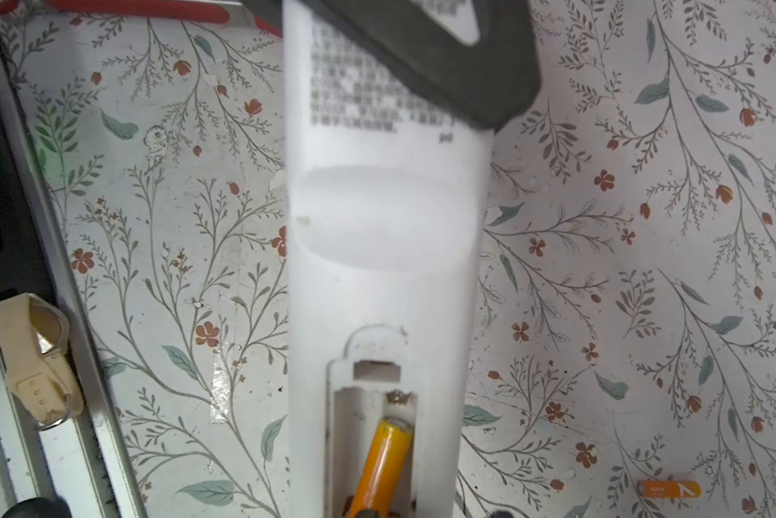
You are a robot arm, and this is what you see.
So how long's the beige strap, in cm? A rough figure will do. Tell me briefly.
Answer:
About 8 cm, I think.
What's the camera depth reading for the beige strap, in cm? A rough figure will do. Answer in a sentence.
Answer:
It's 22 cm away.
